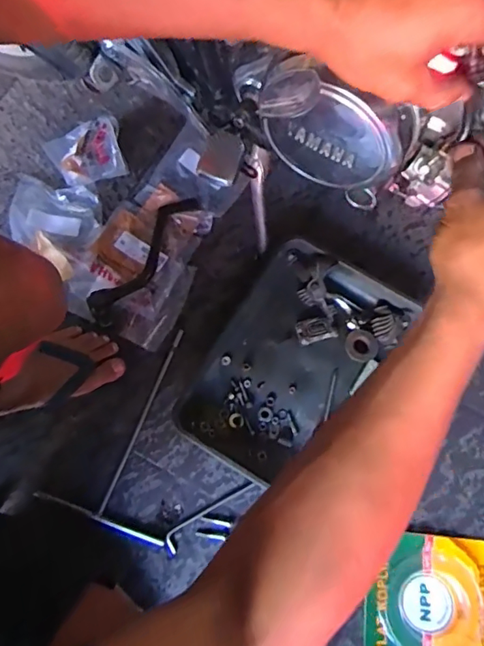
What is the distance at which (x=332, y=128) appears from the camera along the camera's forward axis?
0.399 metres

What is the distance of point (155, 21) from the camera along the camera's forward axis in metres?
0.277

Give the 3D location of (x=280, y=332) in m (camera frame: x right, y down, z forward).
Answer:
(0.061, 0.015, 0.772)

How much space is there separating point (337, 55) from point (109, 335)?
22.04 inches

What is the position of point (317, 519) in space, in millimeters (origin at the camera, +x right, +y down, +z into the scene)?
(44, 113, 285)

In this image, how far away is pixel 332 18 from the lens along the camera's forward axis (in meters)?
0.275

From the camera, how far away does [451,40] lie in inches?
10.77

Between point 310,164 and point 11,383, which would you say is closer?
point 310,164

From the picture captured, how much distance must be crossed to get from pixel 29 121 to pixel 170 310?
433 mm

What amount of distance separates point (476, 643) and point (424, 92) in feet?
2.274

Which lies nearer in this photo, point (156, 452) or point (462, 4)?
point (462, 4)

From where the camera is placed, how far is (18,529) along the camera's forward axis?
67.6 centimetres

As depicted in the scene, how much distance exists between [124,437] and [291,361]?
10.73 inches

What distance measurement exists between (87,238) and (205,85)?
376 millimetres

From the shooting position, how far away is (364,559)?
0.906 ft

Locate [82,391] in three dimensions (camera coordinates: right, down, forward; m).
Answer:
(-0.232, 0.099, 0.719)

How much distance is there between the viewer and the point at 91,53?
0.475 meters

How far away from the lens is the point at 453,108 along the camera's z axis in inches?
16.02

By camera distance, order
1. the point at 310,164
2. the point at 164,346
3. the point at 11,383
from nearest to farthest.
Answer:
the point at 310,164, the point at 11,383, the point at 164,346

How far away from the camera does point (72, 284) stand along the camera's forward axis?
2.482 ft

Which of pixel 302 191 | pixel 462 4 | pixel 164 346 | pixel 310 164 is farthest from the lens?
pixel 302 191

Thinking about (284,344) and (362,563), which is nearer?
(362,563)

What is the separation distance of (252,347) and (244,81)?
0.407 metres
